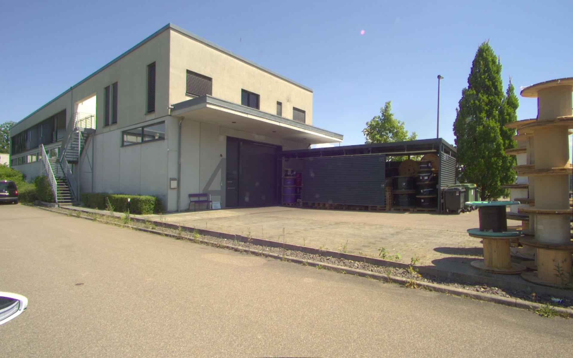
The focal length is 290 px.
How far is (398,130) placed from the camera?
75.9ft

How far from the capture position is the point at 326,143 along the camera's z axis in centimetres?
2309

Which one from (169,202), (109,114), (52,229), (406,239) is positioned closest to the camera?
(406,239)

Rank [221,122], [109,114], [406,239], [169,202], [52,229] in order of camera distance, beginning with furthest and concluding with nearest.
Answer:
1. [109,114]
2. [221,122]
3. [169,202]
4. [52,229]
5. [406,239]

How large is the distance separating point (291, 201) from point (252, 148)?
460 centimetres

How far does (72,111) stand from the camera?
82.7 feet

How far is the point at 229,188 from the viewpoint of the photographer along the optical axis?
59.8 feet

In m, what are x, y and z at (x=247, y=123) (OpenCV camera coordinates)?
(-2.21, -3.24, 16.29)

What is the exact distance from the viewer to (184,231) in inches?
372

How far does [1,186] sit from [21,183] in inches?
243

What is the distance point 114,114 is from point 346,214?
1647 centimetres

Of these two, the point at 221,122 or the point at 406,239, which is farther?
the point at 221,122

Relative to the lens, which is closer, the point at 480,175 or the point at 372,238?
the point at 372,238

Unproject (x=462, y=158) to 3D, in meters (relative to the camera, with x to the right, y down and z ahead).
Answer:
(10.44, -1.48, 17.38)

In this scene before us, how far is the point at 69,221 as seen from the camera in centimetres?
1306

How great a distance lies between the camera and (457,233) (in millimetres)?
8764

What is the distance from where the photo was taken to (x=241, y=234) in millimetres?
8487

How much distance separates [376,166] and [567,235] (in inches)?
480

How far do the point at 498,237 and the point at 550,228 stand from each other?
699 millimetres

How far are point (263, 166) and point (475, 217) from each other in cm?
1286

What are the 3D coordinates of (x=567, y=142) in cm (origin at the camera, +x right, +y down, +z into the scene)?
(401, -57, 419)

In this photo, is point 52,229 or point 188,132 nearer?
point 52,229

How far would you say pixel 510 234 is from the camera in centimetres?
481
